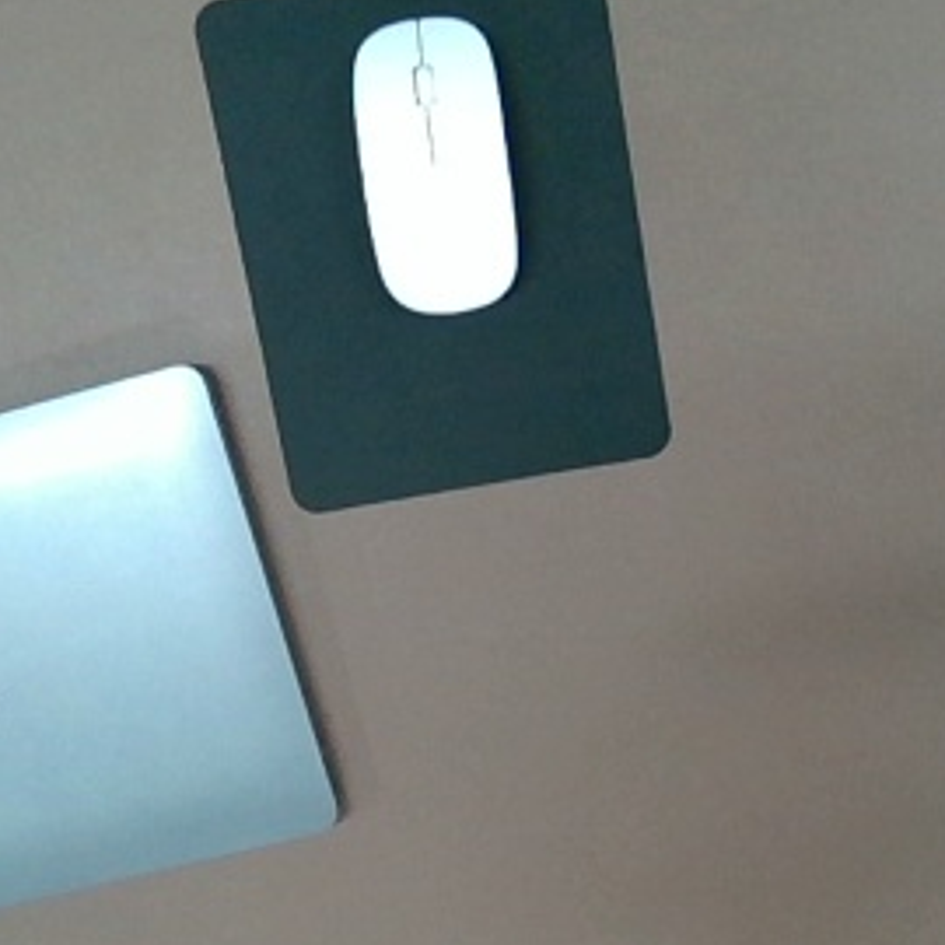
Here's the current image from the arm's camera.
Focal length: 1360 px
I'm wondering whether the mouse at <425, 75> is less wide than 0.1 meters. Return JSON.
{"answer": true}
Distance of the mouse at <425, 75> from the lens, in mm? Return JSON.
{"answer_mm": 530}
